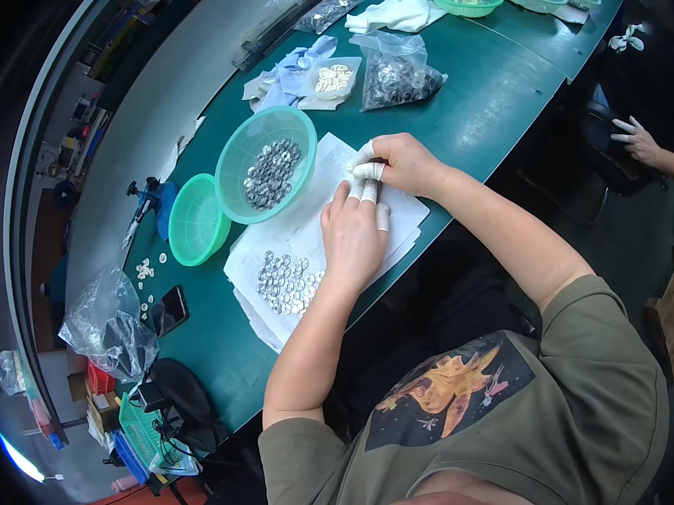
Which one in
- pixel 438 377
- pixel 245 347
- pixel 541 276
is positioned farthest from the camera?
pixel 245 347

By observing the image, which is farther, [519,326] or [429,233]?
[519,326]

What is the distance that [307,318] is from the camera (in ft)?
1.013

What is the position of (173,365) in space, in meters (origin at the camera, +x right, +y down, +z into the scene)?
(-0.395, 0.264, 0.486)

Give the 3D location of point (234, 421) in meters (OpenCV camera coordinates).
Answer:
(-0.219, 0.346, 0.424)

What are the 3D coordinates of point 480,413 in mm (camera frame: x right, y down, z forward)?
(139, 160, 192)

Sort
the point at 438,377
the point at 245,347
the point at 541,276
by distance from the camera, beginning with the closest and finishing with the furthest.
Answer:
the point at 541,276
the point at 438,377
the point at 245,347

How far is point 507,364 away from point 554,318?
0.075 metres

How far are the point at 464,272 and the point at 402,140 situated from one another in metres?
0.323

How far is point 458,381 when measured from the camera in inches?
10.43

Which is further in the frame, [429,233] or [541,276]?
[429,233]

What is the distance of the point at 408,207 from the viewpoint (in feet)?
1.077

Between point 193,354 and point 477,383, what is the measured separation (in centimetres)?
53.2

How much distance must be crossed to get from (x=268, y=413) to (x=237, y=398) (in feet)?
0.559

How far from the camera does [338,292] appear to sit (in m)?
0.292

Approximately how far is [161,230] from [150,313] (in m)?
0.221

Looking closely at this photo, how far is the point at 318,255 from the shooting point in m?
0.374

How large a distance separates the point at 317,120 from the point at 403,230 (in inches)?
9.36

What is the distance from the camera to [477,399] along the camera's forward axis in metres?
0.210

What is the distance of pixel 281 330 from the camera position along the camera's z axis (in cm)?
38.6

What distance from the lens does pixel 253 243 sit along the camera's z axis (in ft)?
1.369

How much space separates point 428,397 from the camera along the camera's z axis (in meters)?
0.262

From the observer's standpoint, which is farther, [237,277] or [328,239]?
[237,277]
